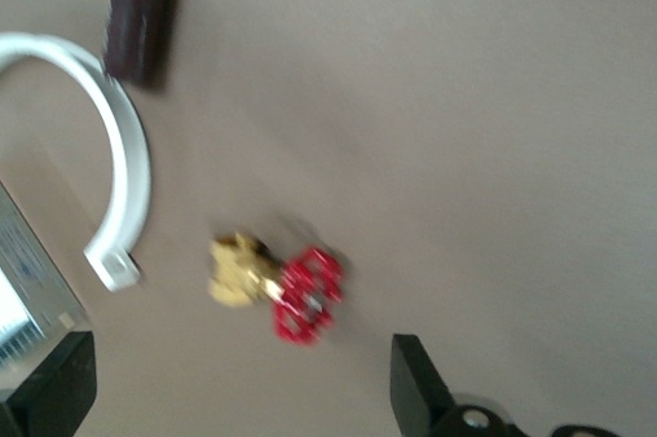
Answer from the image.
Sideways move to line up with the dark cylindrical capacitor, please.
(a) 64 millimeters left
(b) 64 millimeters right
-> (a) 64 millimeters left
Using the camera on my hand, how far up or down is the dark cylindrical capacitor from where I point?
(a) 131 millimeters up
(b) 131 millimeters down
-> (a) 131 millimeters up
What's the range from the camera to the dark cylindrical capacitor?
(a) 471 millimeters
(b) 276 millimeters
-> (b) 276 millimeters
